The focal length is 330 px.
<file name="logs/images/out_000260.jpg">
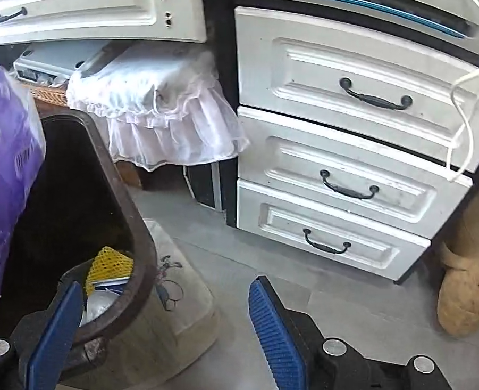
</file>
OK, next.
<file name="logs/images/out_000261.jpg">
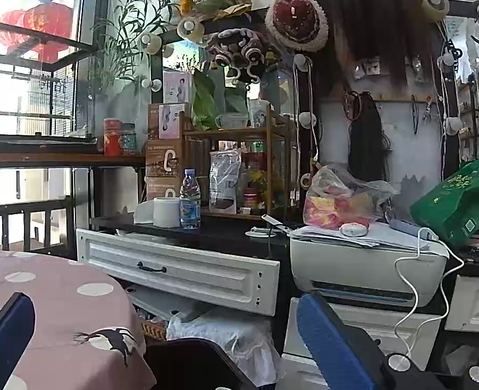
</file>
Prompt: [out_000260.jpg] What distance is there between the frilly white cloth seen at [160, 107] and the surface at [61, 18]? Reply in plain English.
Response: It comes to 23.9 centimeters.

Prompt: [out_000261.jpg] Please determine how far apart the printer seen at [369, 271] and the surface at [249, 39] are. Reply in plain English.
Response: Roughly 86.4 centimeters in a straight line.

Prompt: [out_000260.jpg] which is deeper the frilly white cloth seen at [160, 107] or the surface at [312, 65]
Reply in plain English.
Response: The frilly white cloth seen at [160, 107] is more distant.

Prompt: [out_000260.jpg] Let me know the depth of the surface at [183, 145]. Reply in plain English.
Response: It's about 59.2 centimeters away.

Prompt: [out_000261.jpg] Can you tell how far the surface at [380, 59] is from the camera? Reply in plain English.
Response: I'd estimate 103.4 centimeters.

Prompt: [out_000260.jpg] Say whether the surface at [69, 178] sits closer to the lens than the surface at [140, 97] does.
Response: yes

